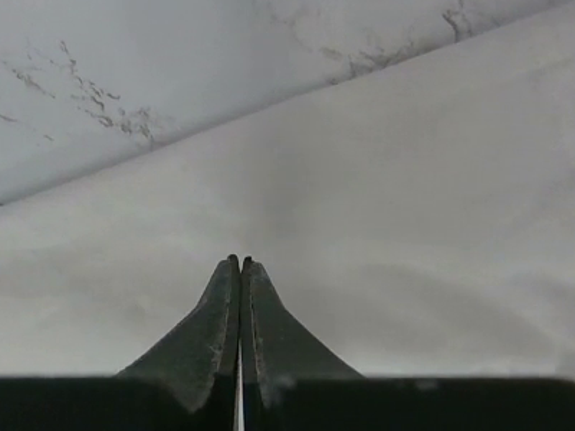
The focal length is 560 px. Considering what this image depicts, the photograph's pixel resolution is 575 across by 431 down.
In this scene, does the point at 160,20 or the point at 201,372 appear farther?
the point at 160,20

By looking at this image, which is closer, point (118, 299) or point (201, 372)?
point (201, 372)

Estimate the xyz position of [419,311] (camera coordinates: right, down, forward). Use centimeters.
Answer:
(4.0, 2.9, 17.6)

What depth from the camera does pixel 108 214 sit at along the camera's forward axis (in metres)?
0.17

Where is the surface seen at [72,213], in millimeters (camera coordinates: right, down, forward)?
(-66, -1, 170)

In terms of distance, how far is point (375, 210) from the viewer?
169 millimetres

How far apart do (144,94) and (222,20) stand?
1.22 inches

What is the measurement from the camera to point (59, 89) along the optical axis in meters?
0.16

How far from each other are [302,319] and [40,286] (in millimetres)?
84

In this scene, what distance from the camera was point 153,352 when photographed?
8.8 cm

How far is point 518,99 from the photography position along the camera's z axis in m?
0.16

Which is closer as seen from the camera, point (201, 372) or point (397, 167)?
point (201, 372)

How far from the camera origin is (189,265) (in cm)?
17.3

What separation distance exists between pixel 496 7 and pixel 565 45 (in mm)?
22

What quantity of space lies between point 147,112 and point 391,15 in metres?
0.07

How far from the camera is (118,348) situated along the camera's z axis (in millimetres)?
179

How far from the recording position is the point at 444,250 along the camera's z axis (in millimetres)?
171

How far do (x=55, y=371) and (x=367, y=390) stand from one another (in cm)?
17.3

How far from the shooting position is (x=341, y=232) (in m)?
0.17

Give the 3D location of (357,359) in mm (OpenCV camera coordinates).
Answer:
(21, 45, 179)

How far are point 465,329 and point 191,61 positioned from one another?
0.379 feet
